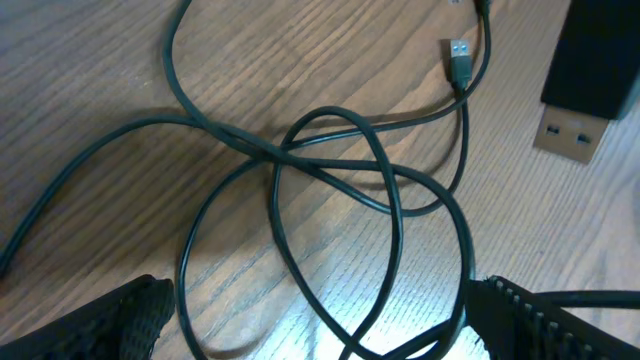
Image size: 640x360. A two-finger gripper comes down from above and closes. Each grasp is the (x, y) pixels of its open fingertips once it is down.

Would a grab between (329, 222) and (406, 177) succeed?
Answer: Yes

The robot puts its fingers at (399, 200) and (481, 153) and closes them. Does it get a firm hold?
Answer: No

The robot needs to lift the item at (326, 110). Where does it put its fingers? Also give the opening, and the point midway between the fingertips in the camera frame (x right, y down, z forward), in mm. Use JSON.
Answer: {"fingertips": [[332, 163], [389, 136]], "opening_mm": 39, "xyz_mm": [22, -17, 183]}

